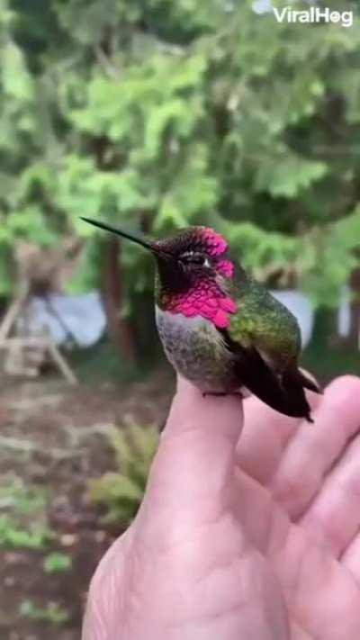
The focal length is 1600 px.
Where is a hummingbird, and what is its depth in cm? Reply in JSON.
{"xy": [224, 321], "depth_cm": 44.3}
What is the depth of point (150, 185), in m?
0.663
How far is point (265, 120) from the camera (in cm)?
66.3
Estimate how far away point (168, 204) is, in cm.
65.8
